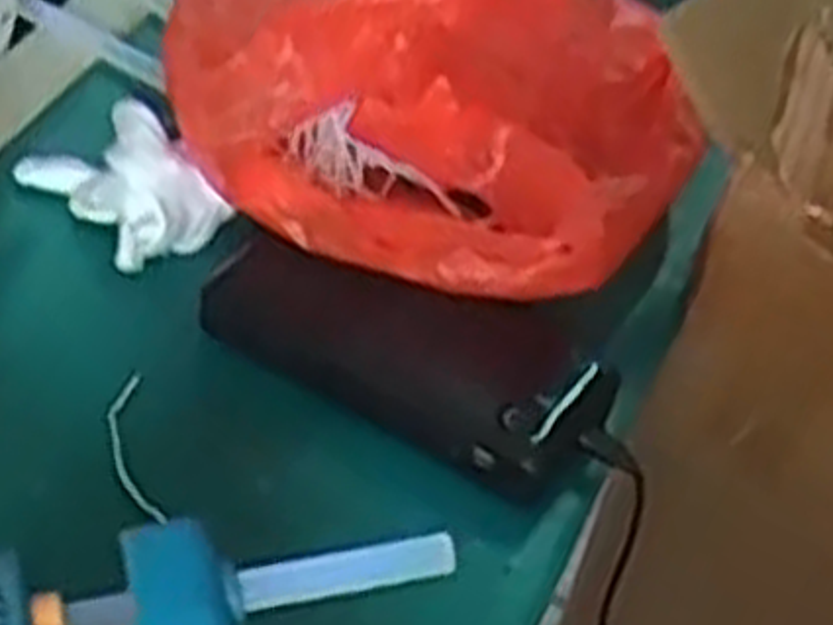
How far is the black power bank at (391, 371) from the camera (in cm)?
59.7
